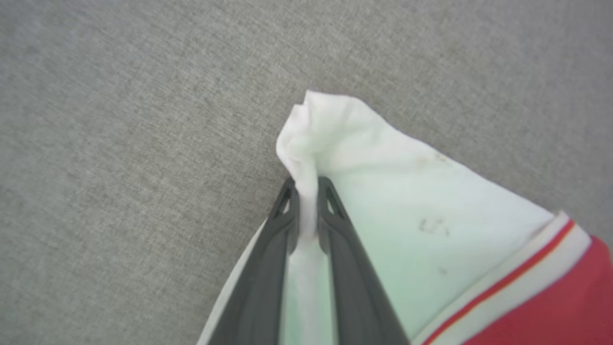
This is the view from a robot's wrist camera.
Guess how far the spot at (125, 89) is from the lens. A rough figure will do.
8 cm
Has the spot at (314, 90) got more than 18 cm of space between it and the camera? Write 1 for yes and 0 for no.
0
I'd like the distance from the camera to the spot at (556, 113). A rough figure will do.
11 cm
